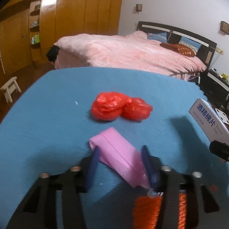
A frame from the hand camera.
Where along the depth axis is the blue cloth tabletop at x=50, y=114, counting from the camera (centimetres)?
17.9 cm from the camera.
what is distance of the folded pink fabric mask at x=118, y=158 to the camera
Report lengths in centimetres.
It's 11.1 cm away.
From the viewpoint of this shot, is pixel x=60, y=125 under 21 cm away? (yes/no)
Yes
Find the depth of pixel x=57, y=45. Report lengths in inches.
42.9 in.
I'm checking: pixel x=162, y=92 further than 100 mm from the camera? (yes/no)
Yes
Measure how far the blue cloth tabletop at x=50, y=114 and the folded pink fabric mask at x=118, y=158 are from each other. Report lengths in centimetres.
The distance is about 15.1 cm.
